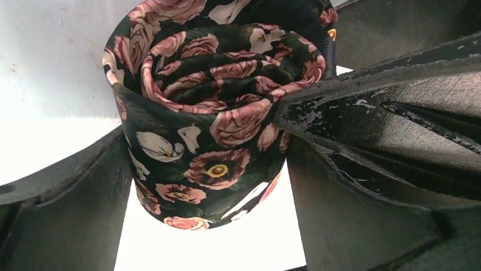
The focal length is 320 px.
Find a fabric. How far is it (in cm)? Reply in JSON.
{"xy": [222, 45], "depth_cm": 13.8}
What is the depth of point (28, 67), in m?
0.131
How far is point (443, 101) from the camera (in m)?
0.082
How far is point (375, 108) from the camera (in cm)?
9.1
